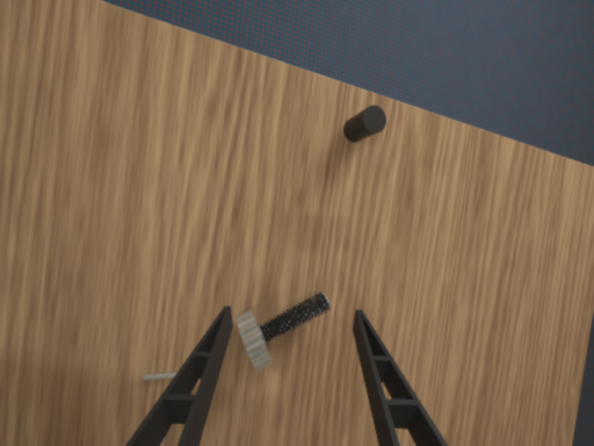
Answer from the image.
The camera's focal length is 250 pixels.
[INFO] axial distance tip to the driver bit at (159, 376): 0.05 m
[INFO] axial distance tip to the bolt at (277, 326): 0.07 m
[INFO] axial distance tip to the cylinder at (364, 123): 0.15 m
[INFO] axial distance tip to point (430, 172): 0.21 m
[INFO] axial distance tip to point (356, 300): 0.12 m
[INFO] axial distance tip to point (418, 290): 0.15 m
